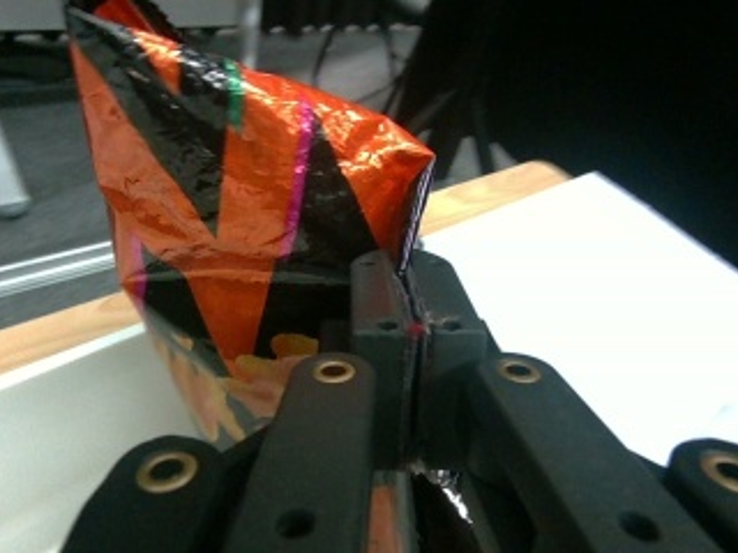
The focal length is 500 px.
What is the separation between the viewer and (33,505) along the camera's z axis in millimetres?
194

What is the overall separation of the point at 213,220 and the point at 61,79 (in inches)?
71.22

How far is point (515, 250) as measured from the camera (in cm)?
41.2

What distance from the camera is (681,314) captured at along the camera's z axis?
408mm

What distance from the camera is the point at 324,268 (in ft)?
0.380

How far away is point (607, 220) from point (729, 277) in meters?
0.117

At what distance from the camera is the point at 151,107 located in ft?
0.316

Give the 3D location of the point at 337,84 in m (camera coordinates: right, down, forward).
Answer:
(-0.125, -0.764, 1.981)

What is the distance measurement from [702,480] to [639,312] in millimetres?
383

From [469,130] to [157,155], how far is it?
1.478 meters

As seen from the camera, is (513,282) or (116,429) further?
(513,282)

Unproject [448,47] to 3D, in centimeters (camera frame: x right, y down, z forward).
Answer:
(21.1, -61.1, 133.7)

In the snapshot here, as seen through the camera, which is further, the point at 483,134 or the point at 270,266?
the point at 483,134

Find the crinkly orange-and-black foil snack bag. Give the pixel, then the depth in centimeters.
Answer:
[247, 217], 10.8 centimeters

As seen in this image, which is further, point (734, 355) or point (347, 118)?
point (734, 355)

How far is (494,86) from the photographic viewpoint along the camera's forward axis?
1446 millimetres

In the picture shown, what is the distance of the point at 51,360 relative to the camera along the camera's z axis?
0.162 metres

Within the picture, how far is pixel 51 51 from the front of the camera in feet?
5.106
